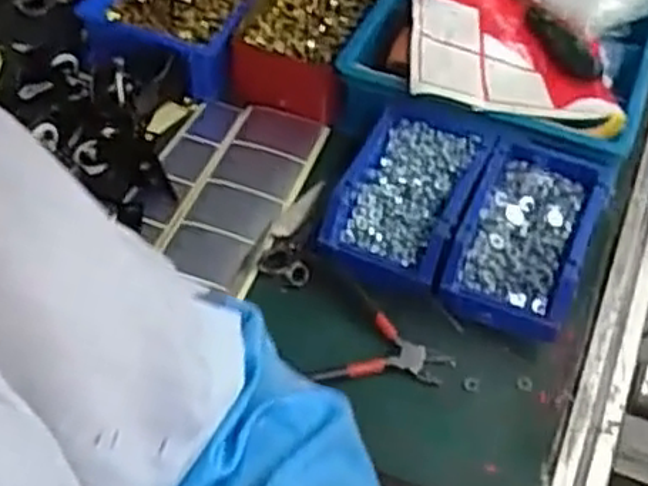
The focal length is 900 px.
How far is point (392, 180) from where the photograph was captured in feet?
2.569

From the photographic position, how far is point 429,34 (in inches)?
32.18

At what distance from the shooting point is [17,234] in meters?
0.228

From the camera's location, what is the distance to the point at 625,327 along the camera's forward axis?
772mm

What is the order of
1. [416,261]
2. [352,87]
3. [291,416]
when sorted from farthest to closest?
[352,87], [416,261], [291,416]

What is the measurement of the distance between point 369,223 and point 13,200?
55.2 centimetres

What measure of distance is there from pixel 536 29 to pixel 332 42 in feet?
0.678

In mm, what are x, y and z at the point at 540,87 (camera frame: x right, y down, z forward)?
(204, -146, 833)

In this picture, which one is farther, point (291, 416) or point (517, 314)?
point (517, 314)

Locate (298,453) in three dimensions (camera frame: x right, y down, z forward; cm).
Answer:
(-0.9, 7.7, 33.6)

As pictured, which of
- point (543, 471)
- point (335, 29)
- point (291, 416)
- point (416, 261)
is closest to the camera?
point (291, 416)

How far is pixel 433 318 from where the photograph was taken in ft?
2.386

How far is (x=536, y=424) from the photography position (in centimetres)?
68.1

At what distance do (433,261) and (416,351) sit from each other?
0.075 metres

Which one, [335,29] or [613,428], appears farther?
[335,29]

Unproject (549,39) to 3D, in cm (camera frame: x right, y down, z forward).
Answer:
(22.0, -20.0, 86.4)

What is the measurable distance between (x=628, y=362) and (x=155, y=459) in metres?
0.553

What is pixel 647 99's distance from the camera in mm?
849

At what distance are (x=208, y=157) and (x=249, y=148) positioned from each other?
4.6 centimetres

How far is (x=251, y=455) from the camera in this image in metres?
0.346

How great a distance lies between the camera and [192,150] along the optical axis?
0.879 m

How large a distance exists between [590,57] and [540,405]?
34.3 centimetres

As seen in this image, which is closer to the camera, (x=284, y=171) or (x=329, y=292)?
(x=329, y=292)
